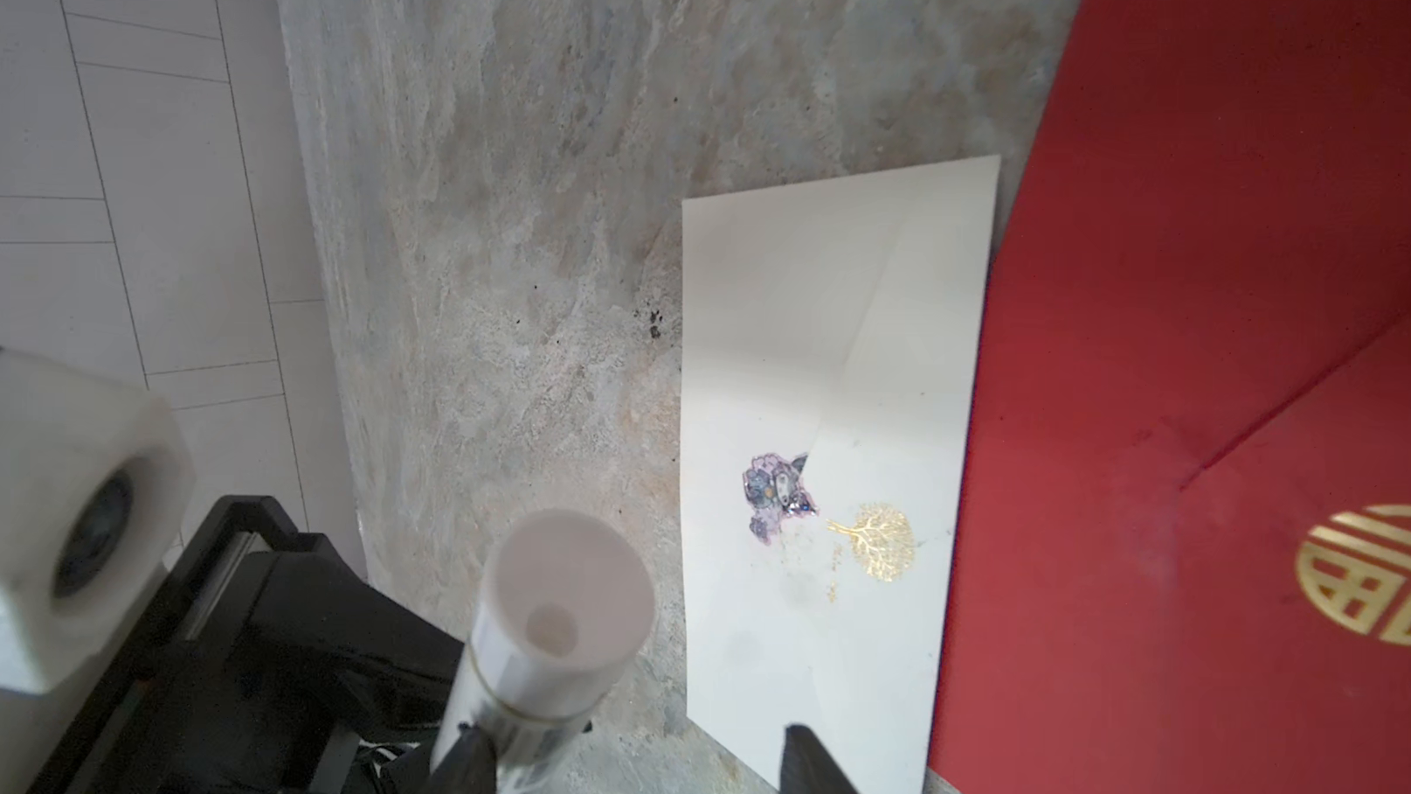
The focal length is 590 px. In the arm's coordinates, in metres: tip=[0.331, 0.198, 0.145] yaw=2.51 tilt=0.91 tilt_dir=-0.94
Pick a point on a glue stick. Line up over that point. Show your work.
Glue stick: pixel (528, 653)
Spot straight below the gripper: (945, 544)
Offset right in the picture ≈ 0.000 m
Offset up in the picture ≈ 0.025 m (measured parallel to the ground, though from here the point appears below the landing spot)
Picture right, in the arm's axes = (cos(yaw), sin(yaw)) = (cos(2.51), sin(2.51)) = (-0.807, 0.590)
Picture up, in the arm's axes = (-sin(yaw), cos(yaw)) = (-0.590, -0.807)
Move = offset right · picture right + offset up · picture up = 0.000 · (-0.807, 0.590) + 0.025 · (-0.590, -0.807) = (-0.015, -0.020) m
New position = tip + move = (0.331, 0.198) + (-0.015, -0.020) = (0.316, 0.178) m
Length of the move = √((-0.015)² + (-0.020)²) = 0.025 m
Lined up before the move (within 0.02 m)? 0.025 ≥ 0.02, so no
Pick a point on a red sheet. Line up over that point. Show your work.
Red sheet: pixel (1233, 379)
Spot straight below the gripper: (945, 544)
Offset right in the picture ≈ 0.050 m
Offset up in the picture ≈ 0.052 m
Picture right, in the arm's axes = (cos(yaw), sin(yaw)) = (cos(2.51), sin(2.51)) = (-0.807, 0.590)
Picture up, in the arm's axes = (-sin(yaw), cos(yaw)) = (-0.590, -0.807)
Move = offset right · picture right + offset up · picture up = 0.050 · (-0.807, 0.590) + 0.052 · (-0.590, -0.807) = (-0.071, -0.012) m
New position = tip + move = (0.331, 0.198) + (-0.071, -0.012) = (0.260, 0.186) m
Length of the move = √((-0.071)² + (-0.012)²) = 0.072 m
Lined up before the move (within 0.02 m)? 0.072 ≥ 0.02, so no
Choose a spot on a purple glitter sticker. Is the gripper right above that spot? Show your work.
Purple glitter sticker: pixel (778, 497)
Spot straight below the gripper: (945, 544)
Offset right in the picture ≈ -0.059 m
Offset up in the picture ≈ -0.004 m
Picture right, in the arm's axes = (cos(yaw), sin(yaw)) = (cos(2.51), sin(2.51)) = (-0.807, 0.590)
Picture up, in the arm's axes = (-sin(yaw), cos(yaw)) = (-0.590, -0.807)
Move = offset right · picture right + offset up · picture up = -0.059 · (-0.807, 0.590) + (-0.004) · (-0.590, -0.807) = (0.050, -0.032) m
New position = tip + move = (0.331, 0.198) + (0.050, -0.032) = (0.381, 0.166) m
Length of the move = √(0.050² + (-0.032)²) = 0.059 m
Lined up (within 0.02 m)? 0.059 ≥ 0.02, so no
